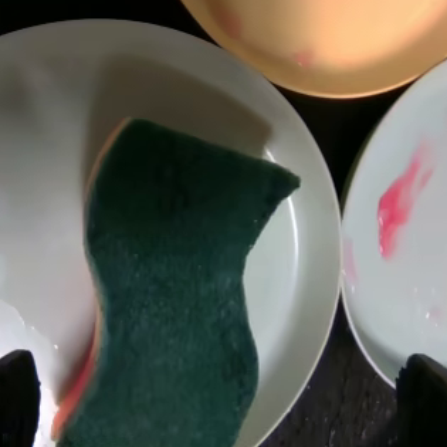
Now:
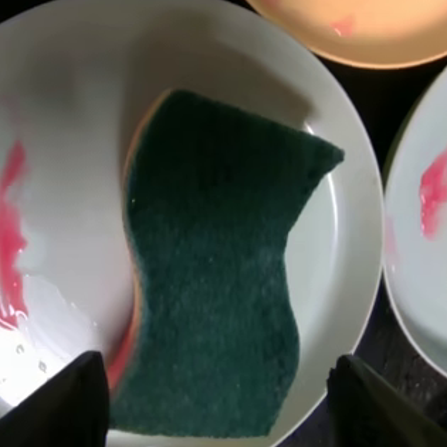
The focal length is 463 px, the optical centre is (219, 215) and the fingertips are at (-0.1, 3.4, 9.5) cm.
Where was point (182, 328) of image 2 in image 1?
[141, 351]
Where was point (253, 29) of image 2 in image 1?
[214, 60]
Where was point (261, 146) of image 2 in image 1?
[219, 174]
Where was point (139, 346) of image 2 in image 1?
[98, 369]
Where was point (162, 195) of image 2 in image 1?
[121, 220]
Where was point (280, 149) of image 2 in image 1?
[237, 176]
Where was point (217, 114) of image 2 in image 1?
[175, 142]
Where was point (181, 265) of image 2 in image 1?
[141, 289]
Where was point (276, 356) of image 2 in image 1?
[235, 377]
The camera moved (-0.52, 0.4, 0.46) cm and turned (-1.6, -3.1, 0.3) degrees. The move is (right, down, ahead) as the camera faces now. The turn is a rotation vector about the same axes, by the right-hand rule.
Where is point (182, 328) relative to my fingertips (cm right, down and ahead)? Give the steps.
Same point in image 1: (141, 351)
Lens distortion: small
With the camera's turn undone = (141, 351) rotated by (1.6, 3.1, -0.3) degrees = (168, 336)
Parallax in x = 168 - 182 = -14 px
Pixels from centre = 168 - 219 = -51 px
Depth = (focal length × move right - pixels from centre × move ahead) / parallax = (463 × (-0.52) - (-51) × 0.46) / (-14) = (-240.76 - (-23.46)) / (-14) = -217.3 / (-14) = 15.5 cm
Right of the camera = (x - centre x) × depth / focal length = (182 - 219) × 15.5 / 463 = -1.2 cm
Down from the camera = (y - centre y) × depth / focal length = (328 - 215) × 15.5 / 463 = 3.8 cm
Offset = (right, down, depth) - fingertips = (-1.2, 3.8, 15.5) - (-0.1, 3.4, 9.5) = (-1.1, 0.4, 6.0) cm
Between the fingers? no
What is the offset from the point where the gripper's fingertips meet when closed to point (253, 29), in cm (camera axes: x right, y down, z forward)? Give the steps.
Same point in image 1: (214, 60)
Lens distortion: small
With the camera's turn undone = (214, 60) rotated by (1.6, 3.1, -0.3) degrees = (238, 45)
Parallax in y = 45 - 29 = 16 px
Pixels from centre = 45 - 215 = -170 px
Depth = (focal length × move down - pixels from centre × move ahead) / parallax = (463 × 0.4 - (-170) × 0.46) / 16 = (185.2 - (-78.2)) / 16 = 263.4 / 16 = 16.5 cm
Right of the camera = (x - centre x) × depth / focal length = (253 - 219) × 16.5 / 463 = 1.2 cm
Down from the camera = (y - centre y) × depth / focal length = (29 - 215) × 16.5 / 463 = -6.6 cm
Offset = (right, down, depth) - fingertips = (1.2, -6.6, 16.5) - (-0.1, 3.4, 9.5) = (1.3, -10.0, 7.0) cm
Between the fingers? no
